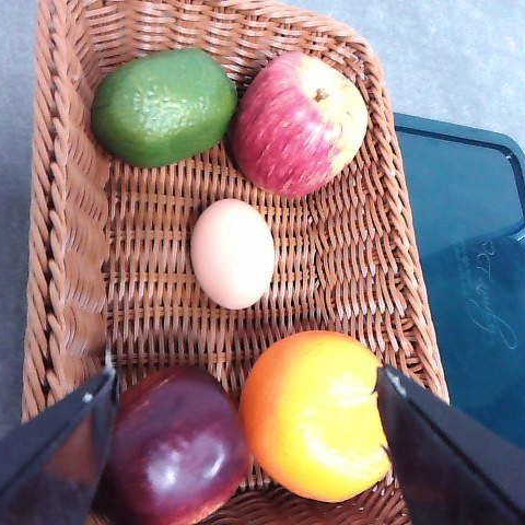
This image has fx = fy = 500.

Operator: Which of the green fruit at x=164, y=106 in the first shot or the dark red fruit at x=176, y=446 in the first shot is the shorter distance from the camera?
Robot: The dark red fruit is nearer.
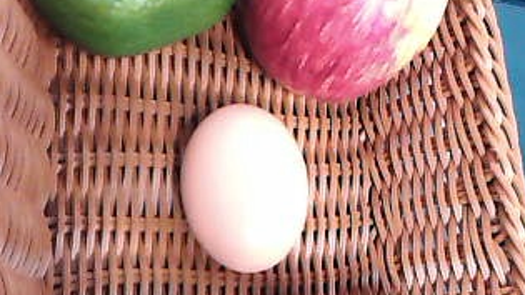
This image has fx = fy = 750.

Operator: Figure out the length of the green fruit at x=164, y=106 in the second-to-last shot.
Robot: About 0.078 m.
